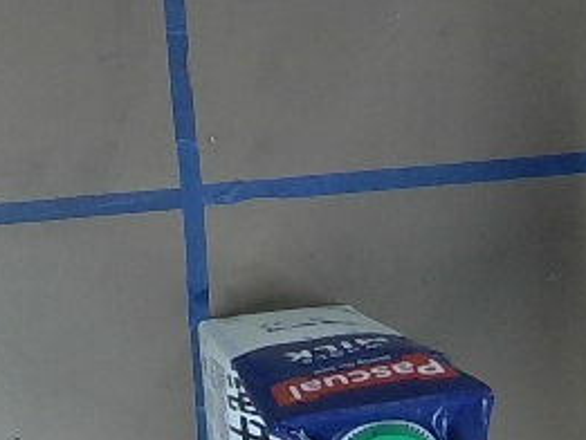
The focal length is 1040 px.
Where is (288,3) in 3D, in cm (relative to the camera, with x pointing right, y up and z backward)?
(-0.3, 10.2, -49.8)

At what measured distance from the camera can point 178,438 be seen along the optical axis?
1.650 feet

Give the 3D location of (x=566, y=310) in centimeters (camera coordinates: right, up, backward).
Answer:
(13.3, -4.5, -53.2)

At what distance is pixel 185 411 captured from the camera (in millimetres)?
503

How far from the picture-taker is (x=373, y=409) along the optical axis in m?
0.322

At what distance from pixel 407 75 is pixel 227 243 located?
0.117 meters

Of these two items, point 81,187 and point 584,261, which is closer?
point 81,187

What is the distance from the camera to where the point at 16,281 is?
48.4 cm

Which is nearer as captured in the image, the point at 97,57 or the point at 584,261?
the point at 97,57

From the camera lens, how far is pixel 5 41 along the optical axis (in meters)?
0.476

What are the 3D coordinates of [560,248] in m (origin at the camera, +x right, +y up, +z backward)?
(0.128, -0.014, -0.529)

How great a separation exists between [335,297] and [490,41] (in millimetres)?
142

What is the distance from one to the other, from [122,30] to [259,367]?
0.194m

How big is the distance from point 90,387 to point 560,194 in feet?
0.807

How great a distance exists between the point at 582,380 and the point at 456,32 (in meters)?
0.182

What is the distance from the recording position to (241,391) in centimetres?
38.5

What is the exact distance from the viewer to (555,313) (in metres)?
0.532

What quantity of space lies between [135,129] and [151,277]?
71 mm

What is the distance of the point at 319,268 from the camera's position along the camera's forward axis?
50.9 centimetres

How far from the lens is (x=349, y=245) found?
0.511m
